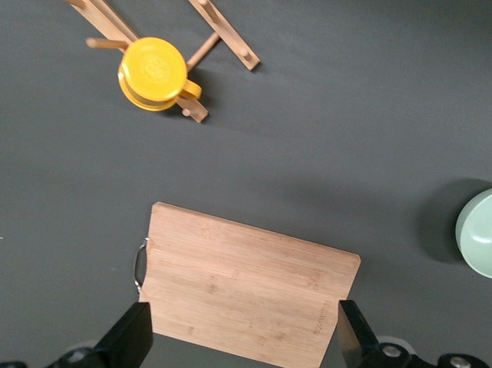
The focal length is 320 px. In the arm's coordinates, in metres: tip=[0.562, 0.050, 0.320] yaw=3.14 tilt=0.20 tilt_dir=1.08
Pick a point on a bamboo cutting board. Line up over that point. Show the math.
Bamboo cutting board: pixel (247, 284)
Spot straight below the gripper: (279, 185)
Error right in the picture ≈ -0.053 m
Error up in the picture ≈ -0.161 m
Picture right, in the arm's axes = (cos(yaw), sin(yaw)) = (cos(3.14), sin(3.14)) = (-1.000, 0.002)
Picture up, in the arm's axes = (-sin(yaw), cos(yaw)) = (-0.002, -1.000)
Move = error right * picture right + error up * picture up = -0.053 * (-1.000, 0.002) + (-0.161) * (-0.002, -1.000) = (0.053, 0.161) m
Target = tip + move = (0.562, 0.050) + (0.053, 0.161) = (0.615, 0.211) m
Distance to move = sqrt(0.053^2 + 0.161^2) = 0.169 m
Lined up to begin with (within 0.02 m)? 0.169 >= 0.02, so no
